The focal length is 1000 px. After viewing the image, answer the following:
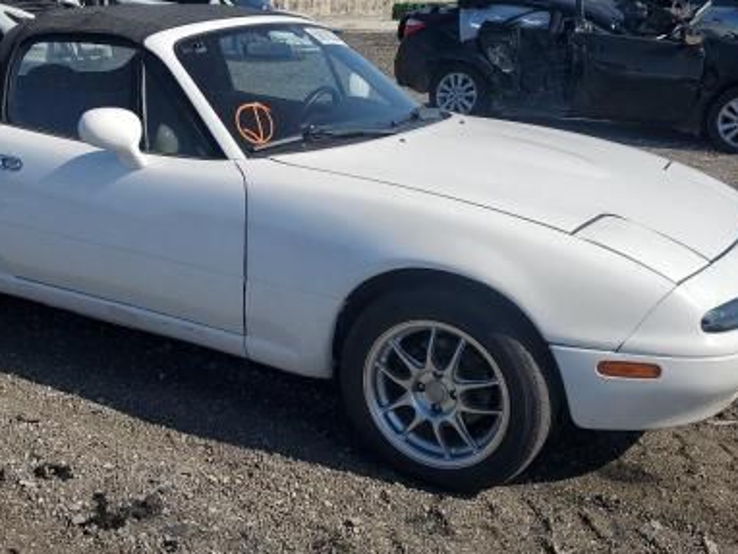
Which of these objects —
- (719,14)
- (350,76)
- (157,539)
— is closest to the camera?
(157,539)

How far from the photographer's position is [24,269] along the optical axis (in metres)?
4.10

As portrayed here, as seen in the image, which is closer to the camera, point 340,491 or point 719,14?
point 340,491

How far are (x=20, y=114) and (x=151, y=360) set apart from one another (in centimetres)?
120

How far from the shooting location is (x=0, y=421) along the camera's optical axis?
3.65 meters

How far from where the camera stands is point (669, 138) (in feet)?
34.3

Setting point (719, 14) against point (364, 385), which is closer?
point (364, 385)

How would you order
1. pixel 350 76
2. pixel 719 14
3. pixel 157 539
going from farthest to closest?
pixel 719 14 → pixel 350 76 → pixel 157 539

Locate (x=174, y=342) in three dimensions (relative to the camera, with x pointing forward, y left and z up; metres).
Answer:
(4.49, 0.88, -0.30)

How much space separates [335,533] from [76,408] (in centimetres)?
130

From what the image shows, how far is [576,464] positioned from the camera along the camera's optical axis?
360 cm

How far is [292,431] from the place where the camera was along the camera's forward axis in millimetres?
3726

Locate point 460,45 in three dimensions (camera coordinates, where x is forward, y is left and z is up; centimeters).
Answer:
(1052, -96, 245)

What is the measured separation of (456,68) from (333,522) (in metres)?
8.05

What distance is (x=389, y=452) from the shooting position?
3.43 metres

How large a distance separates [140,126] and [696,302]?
205 cm

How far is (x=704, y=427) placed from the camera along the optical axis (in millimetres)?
3949

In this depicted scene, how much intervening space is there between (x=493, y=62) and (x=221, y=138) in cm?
708

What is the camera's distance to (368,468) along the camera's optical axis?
3492 mm

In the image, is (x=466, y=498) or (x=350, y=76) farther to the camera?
(x=350, y=76)

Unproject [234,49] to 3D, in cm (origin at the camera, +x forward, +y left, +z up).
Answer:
(409, 56, 95)

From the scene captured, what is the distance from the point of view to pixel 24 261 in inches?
160

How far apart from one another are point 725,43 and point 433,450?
7390 millimetres
